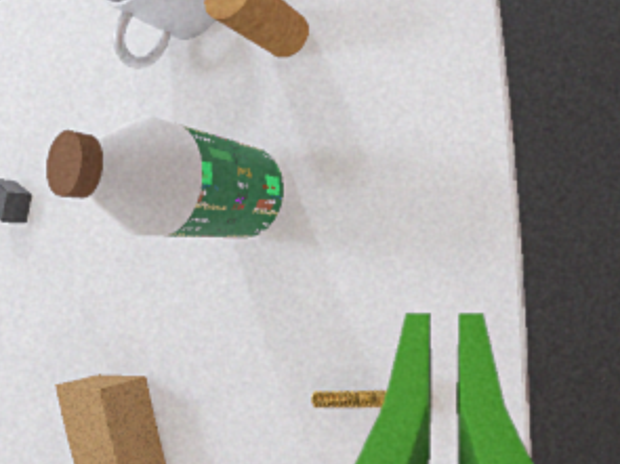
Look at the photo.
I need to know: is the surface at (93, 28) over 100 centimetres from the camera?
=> no
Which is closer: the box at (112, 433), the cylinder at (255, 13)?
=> the cylinder
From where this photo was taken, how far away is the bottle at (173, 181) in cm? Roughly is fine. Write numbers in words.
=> twenty-five centimetres
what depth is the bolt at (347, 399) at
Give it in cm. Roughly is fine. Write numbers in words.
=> thirty-one centimetres
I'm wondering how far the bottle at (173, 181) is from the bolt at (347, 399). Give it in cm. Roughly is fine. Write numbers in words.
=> seventeen centimetres
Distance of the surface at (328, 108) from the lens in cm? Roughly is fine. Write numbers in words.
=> thirty-four centimetres
